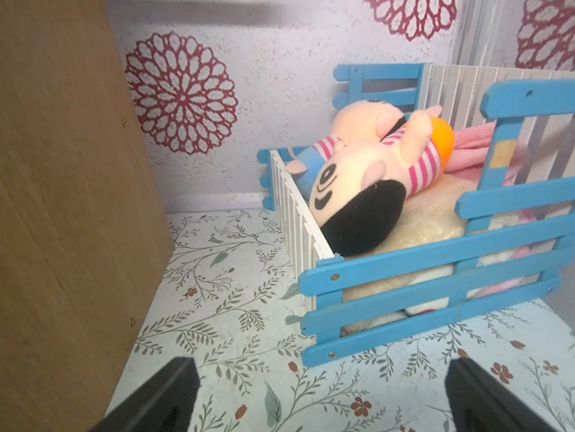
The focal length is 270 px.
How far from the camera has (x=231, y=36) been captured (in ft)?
1.418

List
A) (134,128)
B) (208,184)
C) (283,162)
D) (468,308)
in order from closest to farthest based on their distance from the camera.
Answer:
(468,308) < (134,128) < (283,162) < (208,184)

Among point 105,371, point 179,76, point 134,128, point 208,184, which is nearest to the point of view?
point 105,371

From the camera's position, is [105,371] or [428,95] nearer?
[105,371]

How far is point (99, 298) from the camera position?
234mm

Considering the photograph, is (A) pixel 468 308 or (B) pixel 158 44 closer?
(A) pixel 468 308

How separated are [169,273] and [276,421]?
222 mm

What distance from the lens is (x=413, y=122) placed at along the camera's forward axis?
0.243 m

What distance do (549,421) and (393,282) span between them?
14.9 centimetres

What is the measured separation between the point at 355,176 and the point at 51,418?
247mm

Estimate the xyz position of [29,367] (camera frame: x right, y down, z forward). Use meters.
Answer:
(-0.141, 0.078, 0.169)

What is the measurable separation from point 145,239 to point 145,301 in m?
0.061

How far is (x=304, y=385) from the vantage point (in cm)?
22.8

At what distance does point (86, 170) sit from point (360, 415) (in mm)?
276

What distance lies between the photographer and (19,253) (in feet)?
0.555

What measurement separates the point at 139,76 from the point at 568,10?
0.570 metres

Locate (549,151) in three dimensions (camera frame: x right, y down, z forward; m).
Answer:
(0.273, -0.062, 0.253)

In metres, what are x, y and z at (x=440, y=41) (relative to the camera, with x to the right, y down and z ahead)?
(0.259, -0.272, 0.434)

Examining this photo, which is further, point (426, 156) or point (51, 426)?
point (426, 156)

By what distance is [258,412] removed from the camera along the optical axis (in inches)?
8.48

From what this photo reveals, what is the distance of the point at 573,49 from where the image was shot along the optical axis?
0.881 ft

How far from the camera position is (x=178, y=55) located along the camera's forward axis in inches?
17.44

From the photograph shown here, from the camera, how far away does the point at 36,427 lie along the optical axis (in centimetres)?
17.0
